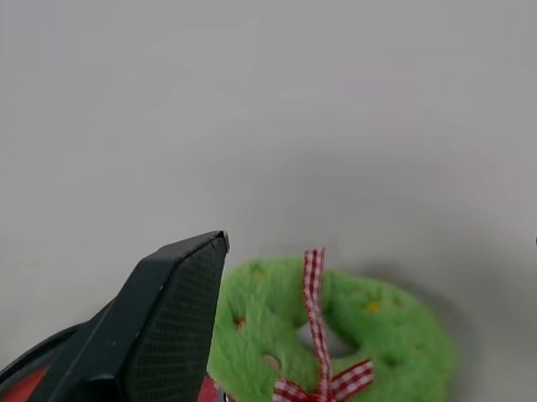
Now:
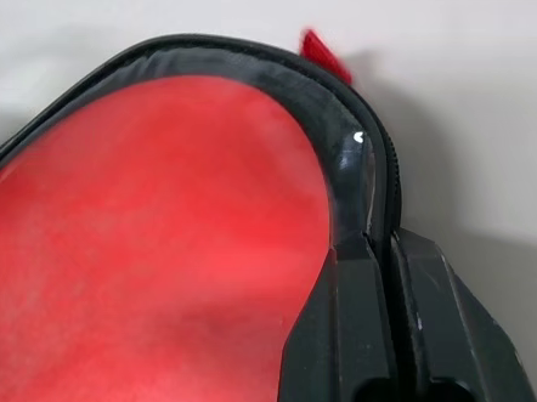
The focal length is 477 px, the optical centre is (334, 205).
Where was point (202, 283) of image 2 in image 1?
out of view
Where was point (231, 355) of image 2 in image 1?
out of view
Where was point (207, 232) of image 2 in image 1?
out of view
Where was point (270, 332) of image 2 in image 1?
out of view
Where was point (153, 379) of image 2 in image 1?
out of view
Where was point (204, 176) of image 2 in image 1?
out of view
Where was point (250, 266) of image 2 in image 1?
out of view
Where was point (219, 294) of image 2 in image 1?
out of view
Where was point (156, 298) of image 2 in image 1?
out of view
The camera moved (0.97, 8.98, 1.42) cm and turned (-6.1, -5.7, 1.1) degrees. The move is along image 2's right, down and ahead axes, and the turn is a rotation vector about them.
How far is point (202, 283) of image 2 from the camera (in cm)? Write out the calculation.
Same point in image 1: out of view, so can't triangulate
Estimated depth ≈ 11.2 cm
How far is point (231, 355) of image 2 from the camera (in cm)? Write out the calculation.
Same point in image 1: out of view, so can't triangulate
Estimated depth ≈ 10.1 cm
